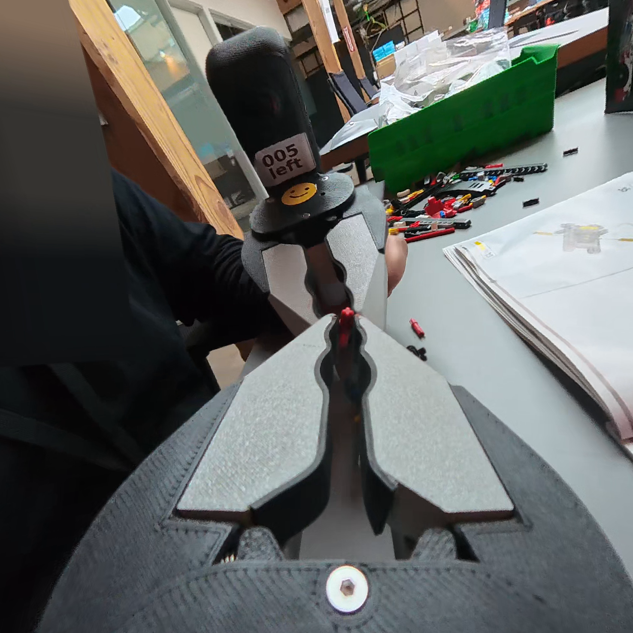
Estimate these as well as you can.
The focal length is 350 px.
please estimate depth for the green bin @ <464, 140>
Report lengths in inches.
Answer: Roughly 22.4 in.
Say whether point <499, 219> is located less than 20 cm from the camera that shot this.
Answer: No
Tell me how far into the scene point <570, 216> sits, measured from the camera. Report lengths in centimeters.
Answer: 31.1 cm, roughly.
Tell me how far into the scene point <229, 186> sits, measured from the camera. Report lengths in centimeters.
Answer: About 481.8 cm from the camera.
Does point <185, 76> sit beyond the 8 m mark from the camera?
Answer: No
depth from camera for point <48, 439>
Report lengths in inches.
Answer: Somewhere near 9.3 in.
